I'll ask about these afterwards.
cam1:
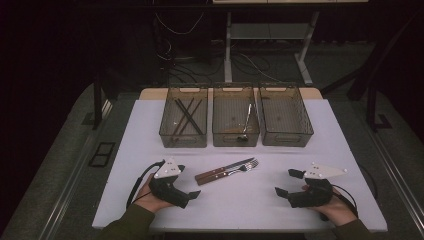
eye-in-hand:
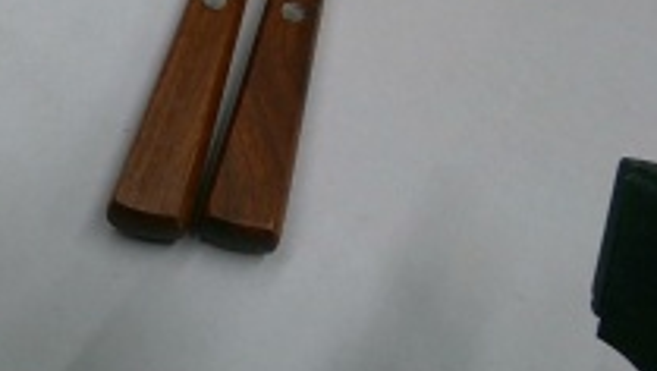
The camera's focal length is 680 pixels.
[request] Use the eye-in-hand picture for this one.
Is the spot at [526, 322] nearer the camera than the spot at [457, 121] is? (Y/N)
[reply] Y.
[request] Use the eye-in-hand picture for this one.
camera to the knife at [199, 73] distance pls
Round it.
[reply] Approximately 15cm.
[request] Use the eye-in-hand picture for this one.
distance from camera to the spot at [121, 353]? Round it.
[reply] Approximately 12cm.
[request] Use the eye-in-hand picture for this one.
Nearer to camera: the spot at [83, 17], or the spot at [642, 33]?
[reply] Should be the spot at [83, 17].
